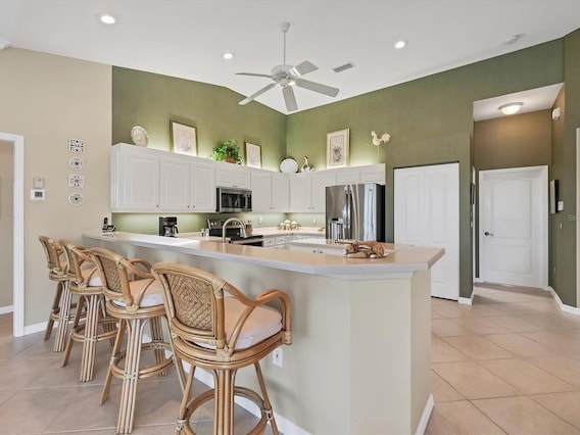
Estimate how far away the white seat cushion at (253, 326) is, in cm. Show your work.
Opposite edges: (224, 323), (282, 323)
Actual size ≈ 28.6 cm
Apparent size = 282 - 224 = 58 px
Focal length ≈ 300 px
Distance = focal length * actual size / apparent size = 300 * 28.6 / 58 = 147.9 cm
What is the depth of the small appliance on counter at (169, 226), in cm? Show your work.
Opposite edges: (168, 216), (168, 236)
Actual size ≈ 29.5 cm
Apparent size = 236 - 216 = 20 px
Distance = focal length * actual size / apparent size = 300 * 29.5 / 20 = 442.5 cm
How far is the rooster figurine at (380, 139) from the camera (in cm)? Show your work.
Opposite edges: (371, 135), (390, 135)
Actual size ≈ 35.2 cm
Apparent size = 390 - 371 = 19 px
Distance = focal length * actual size / apparent size = 300 * 35.2 / 19 = 555.8 cm
